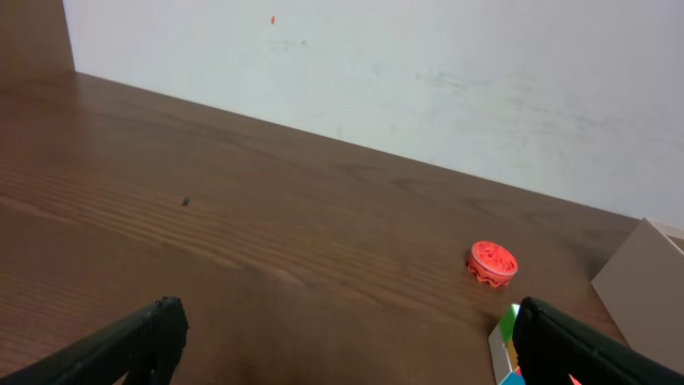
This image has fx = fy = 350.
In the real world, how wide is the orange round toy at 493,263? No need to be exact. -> 2 inches
